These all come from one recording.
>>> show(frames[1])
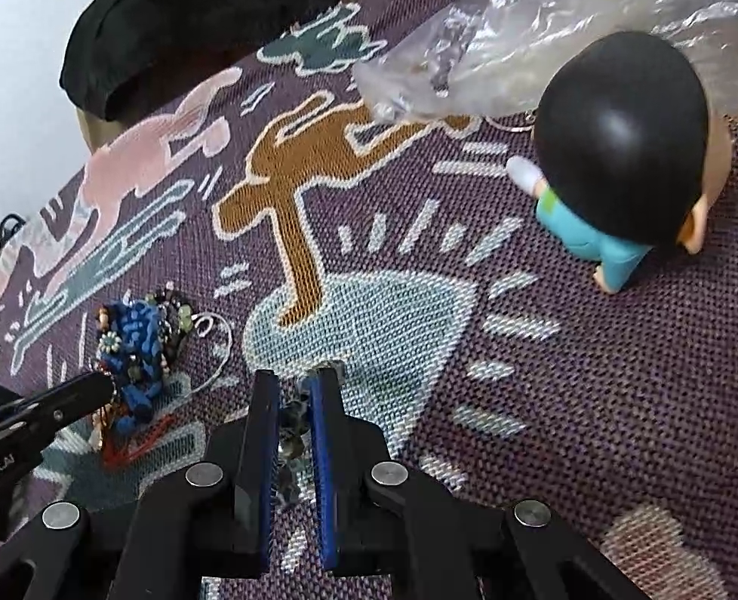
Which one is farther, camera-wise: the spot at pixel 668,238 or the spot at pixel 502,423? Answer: the spot at pixel 502,423
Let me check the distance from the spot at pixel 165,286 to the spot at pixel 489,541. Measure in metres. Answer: 0.269 m
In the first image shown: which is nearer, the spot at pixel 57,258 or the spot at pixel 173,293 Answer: the spot at pixel 173,293
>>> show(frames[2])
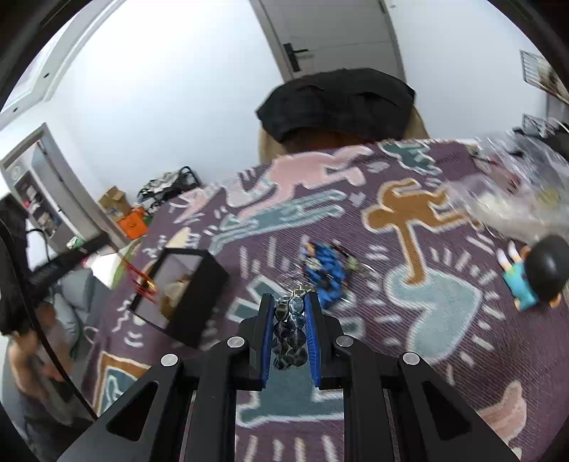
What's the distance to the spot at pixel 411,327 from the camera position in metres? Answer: 0.179 m
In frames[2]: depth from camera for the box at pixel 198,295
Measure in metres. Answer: 0.248 m
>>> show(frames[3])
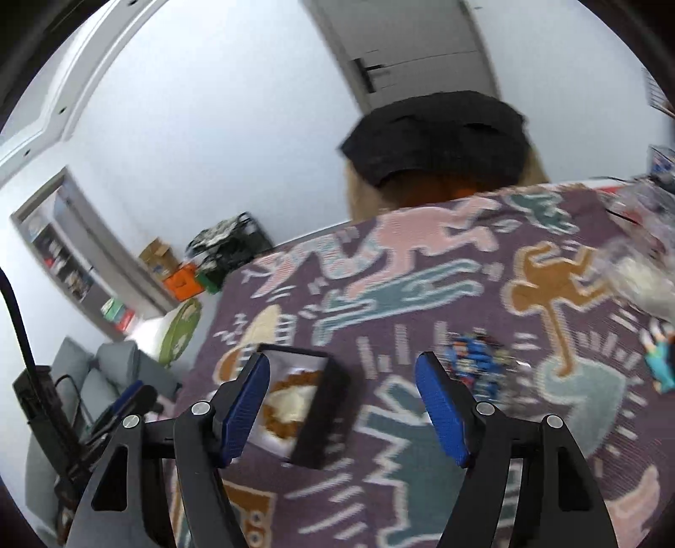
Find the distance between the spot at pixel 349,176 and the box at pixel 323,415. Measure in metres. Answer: 0.552 m
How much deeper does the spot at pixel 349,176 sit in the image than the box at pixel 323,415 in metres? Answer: 0.370 m
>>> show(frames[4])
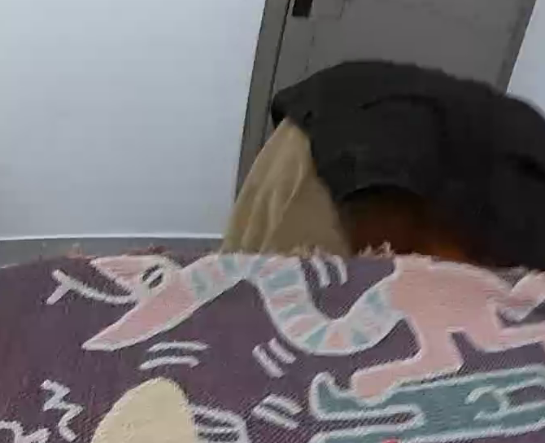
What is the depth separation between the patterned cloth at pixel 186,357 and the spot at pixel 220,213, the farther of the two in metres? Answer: 1.472 m
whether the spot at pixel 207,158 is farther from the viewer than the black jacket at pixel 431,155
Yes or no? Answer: yes
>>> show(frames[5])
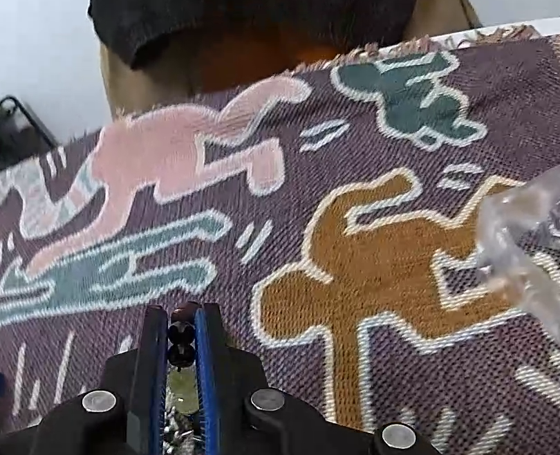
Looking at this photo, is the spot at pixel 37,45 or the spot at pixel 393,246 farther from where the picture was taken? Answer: the spot at pixel 37,45
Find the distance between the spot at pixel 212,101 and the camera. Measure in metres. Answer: 0.353 m
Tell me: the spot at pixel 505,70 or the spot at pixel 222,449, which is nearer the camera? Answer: the spot at pixel 222,449
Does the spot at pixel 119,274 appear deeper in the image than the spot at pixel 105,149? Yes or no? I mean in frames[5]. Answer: no
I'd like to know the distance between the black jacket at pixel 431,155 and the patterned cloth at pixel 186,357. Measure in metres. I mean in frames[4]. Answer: 0.444 m
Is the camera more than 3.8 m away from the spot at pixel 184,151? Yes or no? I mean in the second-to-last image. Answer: no
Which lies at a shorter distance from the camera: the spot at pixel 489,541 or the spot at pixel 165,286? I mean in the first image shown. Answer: the spot at pixel 489,541
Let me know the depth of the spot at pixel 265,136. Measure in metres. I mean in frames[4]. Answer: 1.684 m
